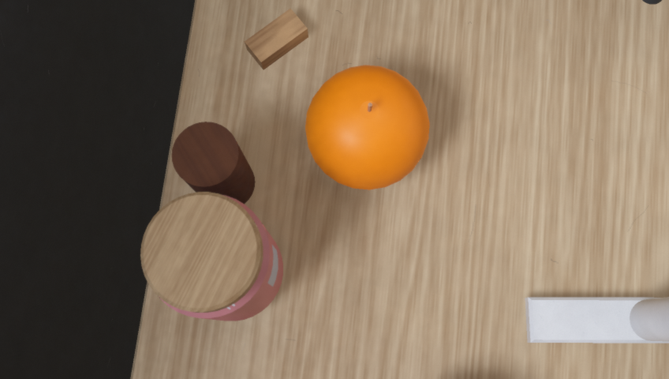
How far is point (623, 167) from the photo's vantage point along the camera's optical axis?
1.627 ft

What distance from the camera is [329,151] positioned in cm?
43.6

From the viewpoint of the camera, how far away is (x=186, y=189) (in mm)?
495

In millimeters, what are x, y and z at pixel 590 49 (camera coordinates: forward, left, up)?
(514, -190, 104)

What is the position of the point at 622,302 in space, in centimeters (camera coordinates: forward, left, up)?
(46.5, -19.4, -7.6)

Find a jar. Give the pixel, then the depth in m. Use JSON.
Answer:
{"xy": [211, 258], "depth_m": 0.365}

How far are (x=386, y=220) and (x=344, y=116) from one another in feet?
0.316

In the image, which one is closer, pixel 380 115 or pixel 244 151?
pixel 380 115

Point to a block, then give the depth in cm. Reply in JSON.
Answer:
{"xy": [277, 39], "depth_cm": 50.2}

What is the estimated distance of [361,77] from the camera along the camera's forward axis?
437mm

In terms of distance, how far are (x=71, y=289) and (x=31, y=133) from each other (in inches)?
8.46

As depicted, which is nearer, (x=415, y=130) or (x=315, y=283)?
(x=415, y=130)

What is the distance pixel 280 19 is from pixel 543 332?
0.286 m

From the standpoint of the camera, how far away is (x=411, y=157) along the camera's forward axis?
0.441 metres

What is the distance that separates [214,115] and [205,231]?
16.0cm

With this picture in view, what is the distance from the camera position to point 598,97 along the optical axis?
1.662ft

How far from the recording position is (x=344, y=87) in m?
0.435

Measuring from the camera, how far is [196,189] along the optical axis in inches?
16.79

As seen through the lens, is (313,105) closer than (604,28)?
Yes
